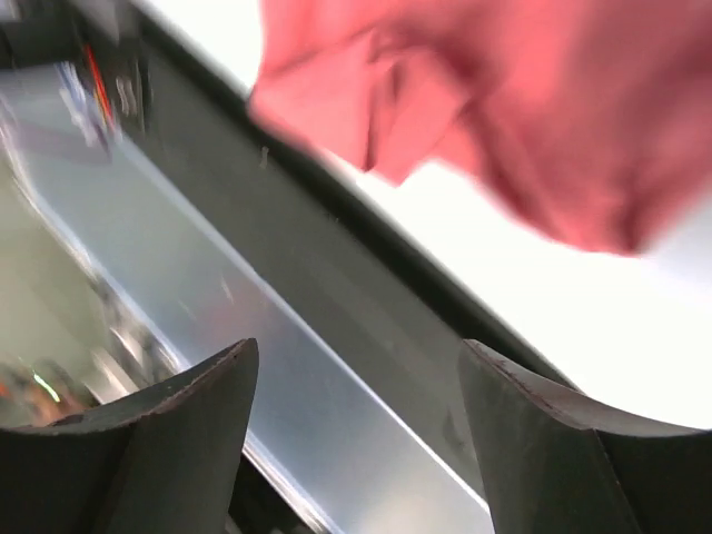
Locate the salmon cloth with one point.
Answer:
[534,111]

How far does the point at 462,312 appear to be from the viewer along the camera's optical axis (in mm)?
281

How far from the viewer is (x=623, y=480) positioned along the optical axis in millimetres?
54

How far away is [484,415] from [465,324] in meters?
0.170

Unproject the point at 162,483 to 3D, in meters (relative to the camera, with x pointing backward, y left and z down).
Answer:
(-0.073, 0.035, 0.037)

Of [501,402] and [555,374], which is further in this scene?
[555,374]

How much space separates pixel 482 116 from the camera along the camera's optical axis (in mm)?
191

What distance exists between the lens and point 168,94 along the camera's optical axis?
0.348 m

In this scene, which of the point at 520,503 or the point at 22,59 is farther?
the point at 22,59

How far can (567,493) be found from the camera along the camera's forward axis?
6.8 centimetres

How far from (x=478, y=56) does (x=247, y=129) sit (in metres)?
0.191

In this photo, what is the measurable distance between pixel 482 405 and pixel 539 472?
4.0cm

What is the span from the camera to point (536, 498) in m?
0.082

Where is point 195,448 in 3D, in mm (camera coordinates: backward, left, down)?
(-87, 34, 36)

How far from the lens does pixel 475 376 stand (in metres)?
0.128

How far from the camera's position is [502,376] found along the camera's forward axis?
10.3 centimetres

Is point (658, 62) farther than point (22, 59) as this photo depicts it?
No
